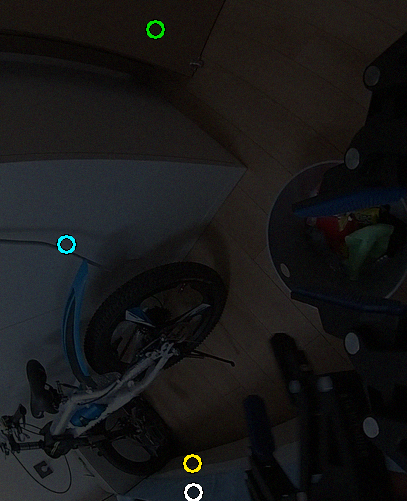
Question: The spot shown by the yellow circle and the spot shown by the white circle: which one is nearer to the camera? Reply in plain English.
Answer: Measured from the camera, the closer of the spot shown by the yellow circle and the spot shown by the white circle is the spot shown by the white circle.

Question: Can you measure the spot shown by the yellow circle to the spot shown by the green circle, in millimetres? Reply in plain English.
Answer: The direct distance between the spot shown by the yellow circle and the spot shown by the green circle works out to 1393 mm.

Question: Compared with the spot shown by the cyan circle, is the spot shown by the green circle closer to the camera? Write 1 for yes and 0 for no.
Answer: 0

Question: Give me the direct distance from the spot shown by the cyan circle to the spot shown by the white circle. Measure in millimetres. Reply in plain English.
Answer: The spot shown by the cyan circle and the spot shown by the white circle sit about 709 mm from each other.

